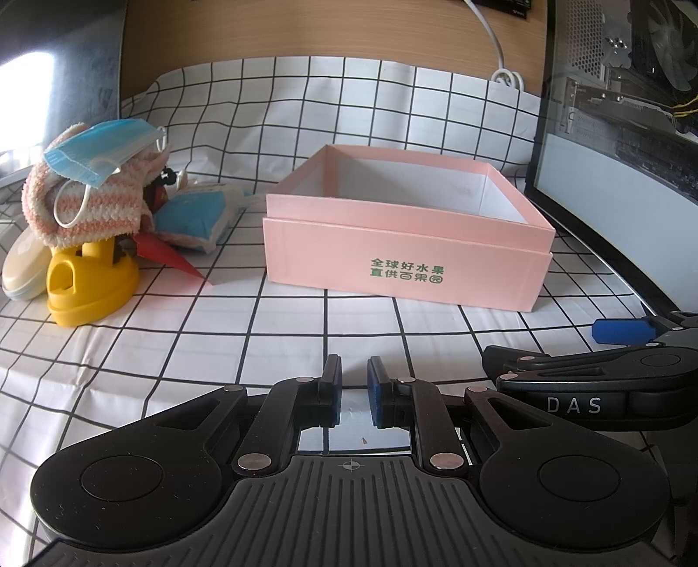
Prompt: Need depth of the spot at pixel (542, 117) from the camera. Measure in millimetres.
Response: Approximately 339 mm

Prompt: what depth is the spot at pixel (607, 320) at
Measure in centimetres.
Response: Approximately 18 cm

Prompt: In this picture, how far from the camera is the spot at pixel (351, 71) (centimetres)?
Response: Approximately 35 cm

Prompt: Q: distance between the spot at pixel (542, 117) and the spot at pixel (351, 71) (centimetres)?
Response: Approximately 26 cm

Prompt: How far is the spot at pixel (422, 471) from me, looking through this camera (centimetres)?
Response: Approximately 6 cm

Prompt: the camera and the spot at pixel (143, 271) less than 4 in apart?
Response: Nope

